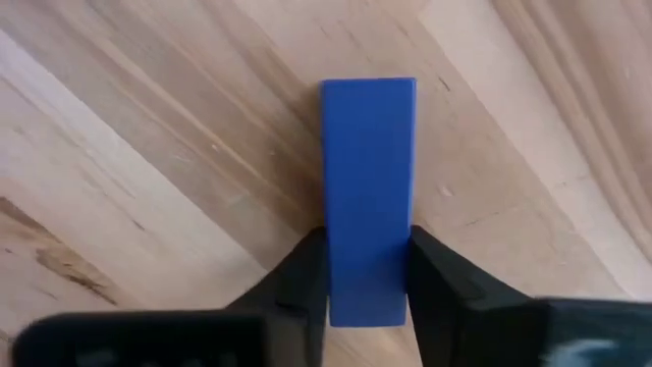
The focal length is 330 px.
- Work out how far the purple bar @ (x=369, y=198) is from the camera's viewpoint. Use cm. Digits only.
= 9.0
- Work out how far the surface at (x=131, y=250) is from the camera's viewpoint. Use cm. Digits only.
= 10.9
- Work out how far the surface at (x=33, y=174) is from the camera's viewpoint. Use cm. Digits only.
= 10.2
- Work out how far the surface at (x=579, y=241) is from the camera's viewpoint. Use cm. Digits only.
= 10.8
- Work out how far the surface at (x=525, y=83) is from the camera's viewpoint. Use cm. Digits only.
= 9.3
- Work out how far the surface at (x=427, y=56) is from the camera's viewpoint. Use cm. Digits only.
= 9.2
